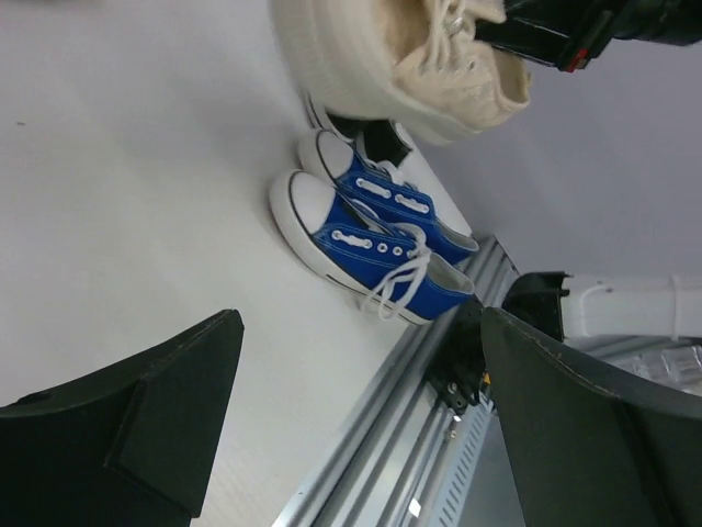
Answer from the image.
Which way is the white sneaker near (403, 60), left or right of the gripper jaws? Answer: right
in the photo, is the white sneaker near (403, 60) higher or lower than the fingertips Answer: higher
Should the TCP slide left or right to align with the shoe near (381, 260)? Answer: right
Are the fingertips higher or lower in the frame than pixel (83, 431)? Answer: higher
